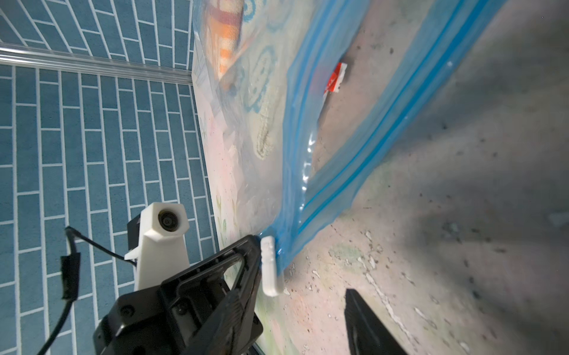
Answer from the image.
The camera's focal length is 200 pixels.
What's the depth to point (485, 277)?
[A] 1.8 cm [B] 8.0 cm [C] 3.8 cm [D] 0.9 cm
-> [B] 8.0 cm
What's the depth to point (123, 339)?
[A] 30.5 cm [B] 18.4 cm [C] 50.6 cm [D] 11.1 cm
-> [D] 11.1 cm
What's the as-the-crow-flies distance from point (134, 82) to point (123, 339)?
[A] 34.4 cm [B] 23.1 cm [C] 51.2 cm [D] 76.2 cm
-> [D] 76.2 cm
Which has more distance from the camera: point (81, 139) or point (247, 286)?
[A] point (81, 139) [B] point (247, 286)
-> [A] point (81, 139)
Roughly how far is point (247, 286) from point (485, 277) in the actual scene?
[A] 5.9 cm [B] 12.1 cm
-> [B] 12.1 cm
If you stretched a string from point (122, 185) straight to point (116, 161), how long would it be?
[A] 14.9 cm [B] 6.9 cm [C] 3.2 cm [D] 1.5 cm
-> [B] 6.9 cm
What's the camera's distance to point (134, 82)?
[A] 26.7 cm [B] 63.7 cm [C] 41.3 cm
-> [B] 63.7 cm
